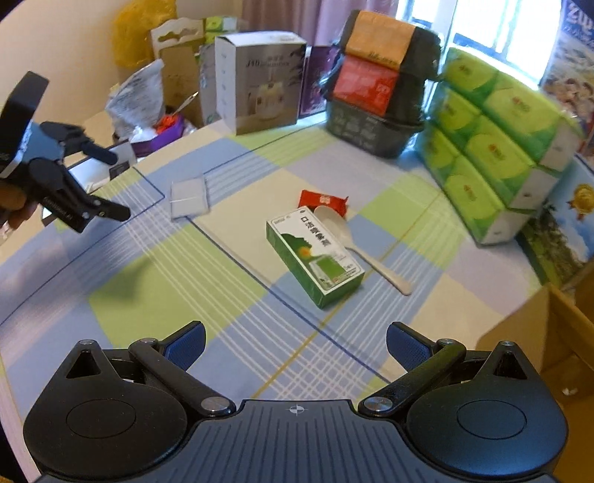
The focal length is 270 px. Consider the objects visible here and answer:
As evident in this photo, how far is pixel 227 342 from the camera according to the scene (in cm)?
25.9

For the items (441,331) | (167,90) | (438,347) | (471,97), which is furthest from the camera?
(167,90)

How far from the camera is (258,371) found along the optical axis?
0.801 feet

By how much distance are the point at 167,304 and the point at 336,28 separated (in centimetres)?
150.6

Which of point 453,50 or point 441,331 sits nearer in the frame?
point 441,331

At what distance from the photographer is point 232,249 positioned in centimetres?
32.7

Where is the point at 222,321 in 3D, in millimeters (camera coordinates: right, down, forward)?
(-74, 64, 272)

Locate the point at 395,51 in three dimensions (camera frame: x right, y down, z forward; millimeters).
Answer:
(154, -318, 324)

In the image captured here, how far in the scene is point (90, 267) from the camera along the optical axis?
0.287 metres

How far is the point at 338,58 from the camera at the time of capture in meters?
0.404

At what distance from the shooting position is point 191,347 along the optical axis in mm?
107

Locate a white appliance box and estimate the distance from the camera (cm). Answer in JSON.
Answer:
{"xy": [259, 78], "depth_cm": 40.4}

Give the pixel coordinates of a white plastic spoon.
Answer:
(345, 237)

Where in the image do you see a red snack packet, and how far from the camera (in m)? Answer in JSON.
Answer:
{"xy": [322, 200], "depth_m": 0.357}

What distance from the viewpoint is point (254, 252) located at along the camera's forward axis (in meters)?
0.327

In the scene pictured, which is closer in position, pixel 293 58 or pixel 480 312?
pixel 480 312

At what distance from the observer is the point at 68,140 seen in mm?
213

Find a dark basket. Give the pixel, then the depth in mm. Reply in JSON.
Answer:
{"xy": [371, 126], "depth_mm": 434}

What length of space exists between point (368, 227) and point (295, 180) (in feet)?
0.439

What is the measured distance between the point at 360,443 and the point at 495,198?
1.325ft

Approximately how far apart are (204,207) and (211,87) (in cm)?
91.4
